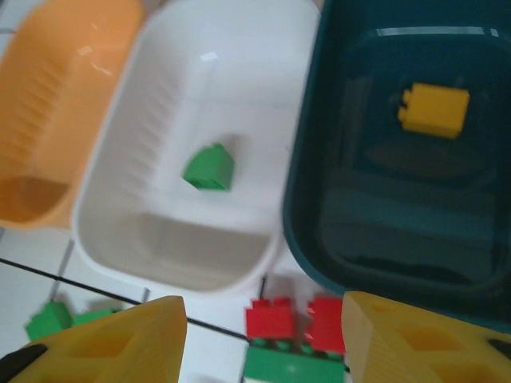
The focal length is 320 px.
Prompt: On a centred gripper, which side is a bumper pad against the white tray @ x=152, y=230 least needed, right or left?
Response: Right.

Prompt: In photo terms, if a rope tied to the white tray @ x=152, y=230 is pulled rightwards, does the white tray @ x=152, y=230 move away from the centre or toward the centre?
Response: Toward the centre.

